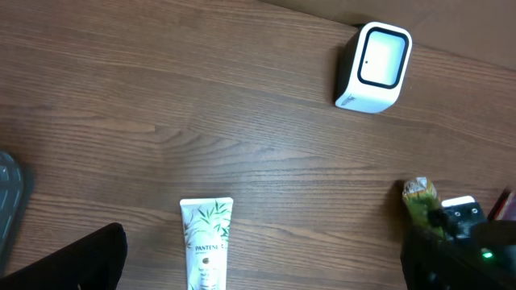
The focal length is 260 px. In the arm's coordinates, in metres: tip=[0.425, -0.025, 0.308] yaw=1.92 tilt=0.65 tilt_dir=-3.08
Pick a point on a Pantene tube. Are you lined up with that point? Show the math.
Pantene tube: pixel (206, 212)
Going straight down, the gripper lands at: (216, 199)
Offset right in the image ≈ -0.014 m
Offset up in the image ≈ -0.017 m
Image right, in the arm's axes = (cos(yaw), sin(yaw)) = (cos(1.92), sin(1.92)) = (-0.342, 0.940)
Image up, in the arm's axes = (-sin(yaw), cos(yaw)) = (-0.940, -0.342)
Move = offset right * image right + offset up * image up = -0.014 * (-0.342, 0.940) + (-0.017) * (-0.940, -0.342) = (0.021, -0.007) m
Target = tip + move = (0.425, -0.025) + (0.021, -0.007) = (0.446, -0.032) m
Distance to move = sqrt(0.021^2 + (-0.007)^2) = 0.022 m
Lined up (within 0.02 m)? 0.022 >= 0.02, so no
